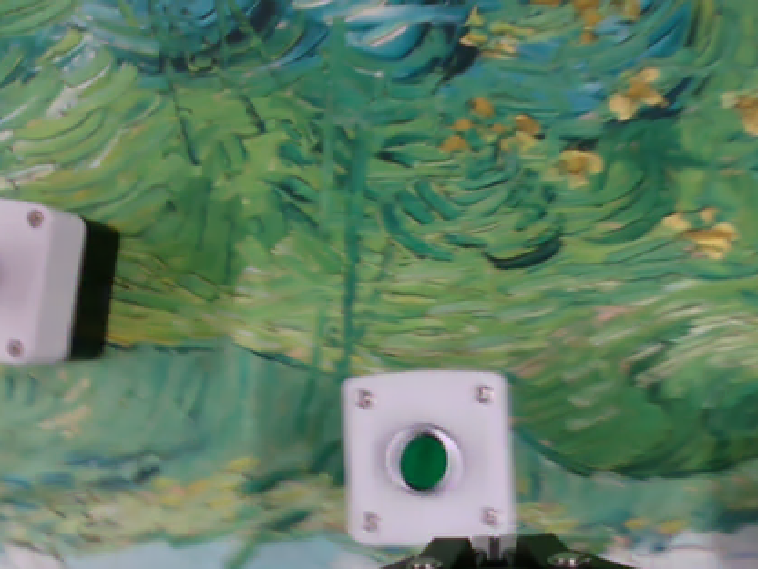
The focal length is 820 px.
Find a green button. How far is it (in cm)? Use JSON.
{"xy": [423, 456], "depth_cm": 34.8}
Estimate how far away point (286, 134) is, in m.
0.439
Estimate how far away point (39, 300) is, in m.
0.373
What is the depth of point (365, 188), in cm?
43.7
